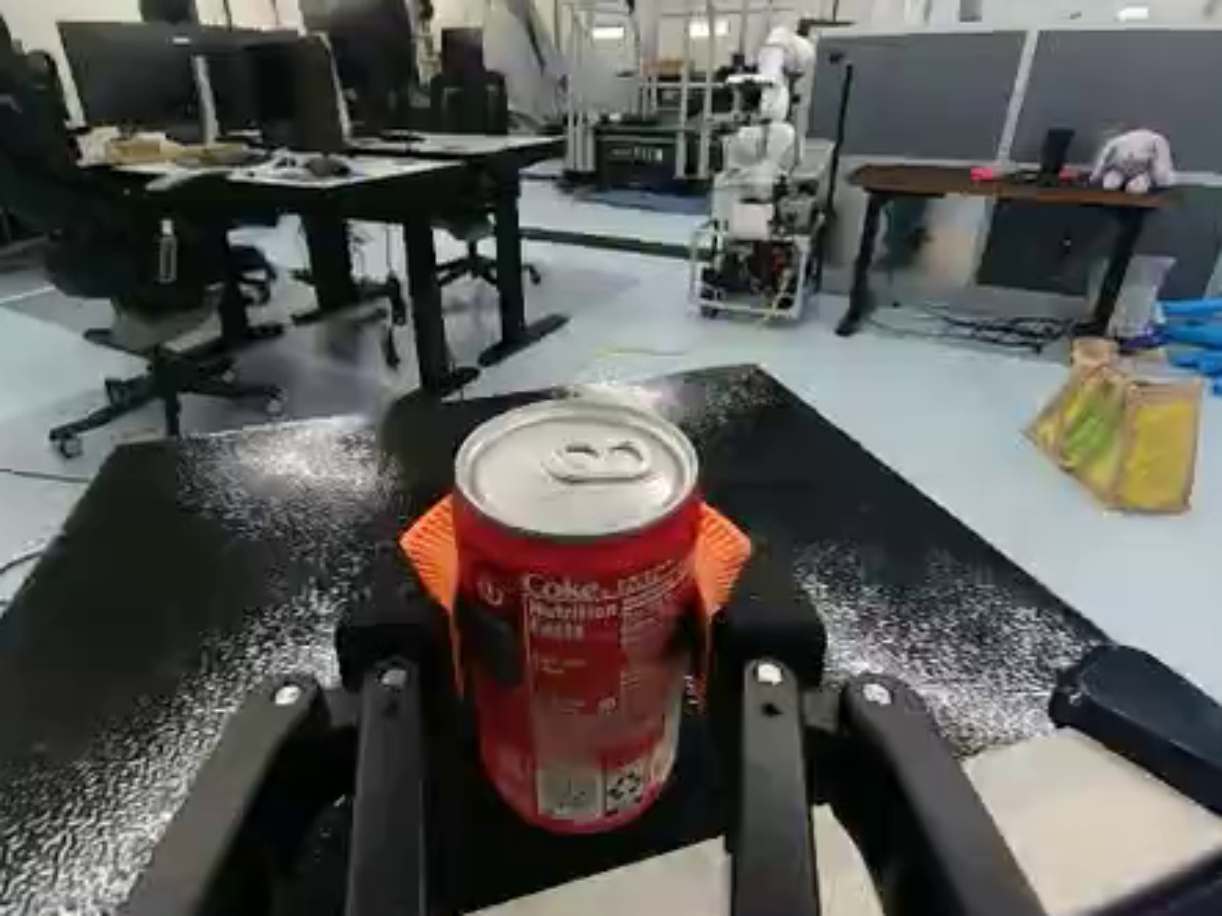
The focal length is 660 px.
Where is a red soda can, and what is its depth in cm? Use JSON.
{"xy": [594, 702], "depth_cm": 15.3}
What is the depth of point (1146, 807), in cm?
21.1
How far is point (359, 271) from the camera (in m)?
3.68
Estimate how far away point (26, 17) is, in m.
4.46
